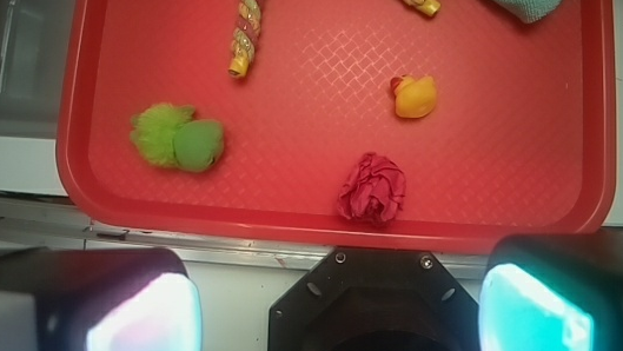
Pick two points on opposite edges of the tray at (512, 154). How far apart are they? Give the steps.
Actual size ~ 40.3 cm
Edge pixels: (74, 31), (612, 65)
Apparent size = sqrt((612 - 74)**2 + (65 - 31)**2) = 539 px
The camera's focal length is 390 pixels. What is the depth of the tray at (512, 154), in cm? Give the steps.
Depth = focal length * actual size / apparent size = 390 * 40.3 / 539 = 29.2 cm
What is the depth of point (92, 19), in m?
0.291
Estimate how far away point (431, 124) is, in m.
0.286
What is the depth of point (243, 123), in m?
0.289
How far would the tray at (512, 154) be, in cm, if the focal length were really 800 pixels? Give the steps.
Depth = focal length * actual size / apparent size = 800 * 40.3 / 539 = 59.8 cm
